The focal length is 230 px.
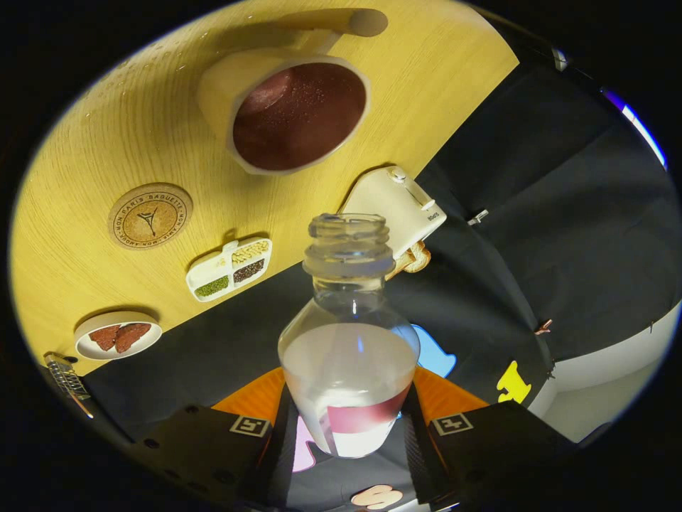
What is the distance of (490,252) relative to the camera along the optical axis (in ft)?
3.323

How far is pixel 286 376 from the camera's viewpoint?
90 mm

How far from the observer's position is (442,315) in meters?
0.761

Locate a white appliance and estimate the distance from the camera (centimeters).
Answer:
[398, 206], 38.1 centimeters

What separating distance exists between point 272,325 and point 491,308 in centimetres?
89.4

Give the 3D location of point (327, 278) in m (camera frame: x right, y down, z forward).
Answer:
(-0.005, 0.009, 0.085)

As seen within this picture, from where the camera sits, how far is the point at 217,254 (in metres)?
0.289

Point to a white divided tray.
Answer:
(230, 269)

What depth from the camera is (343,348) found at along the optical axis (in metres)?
0.081

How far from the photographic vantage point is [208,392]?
1.411 feet

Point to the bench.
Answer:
(106, 163)

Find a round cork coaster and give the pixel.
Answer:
[150, 215]

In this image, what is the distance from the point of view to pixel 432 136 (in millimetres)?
458

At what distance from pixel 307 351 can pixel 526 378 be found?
1355 mm

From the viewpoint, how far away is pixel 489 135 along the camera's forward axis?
0.731 m

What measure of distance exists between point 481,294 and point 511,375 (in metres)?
0.505

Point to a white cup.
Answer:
[286, 107]

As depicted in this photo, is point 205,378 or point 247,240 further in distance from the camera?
point 205,378

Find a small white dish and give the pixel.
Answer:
[118,335]

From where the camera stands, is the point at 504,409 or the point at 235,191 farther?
the point at 235,191

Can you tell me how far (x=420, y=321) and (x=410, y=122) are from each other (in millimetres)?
667

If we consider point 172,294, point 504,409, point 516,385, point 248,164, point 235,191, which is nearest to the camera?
point 504,409

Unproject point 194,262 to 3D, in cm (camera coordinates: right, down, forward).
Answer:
(-20.0, 0.7, 27.3)
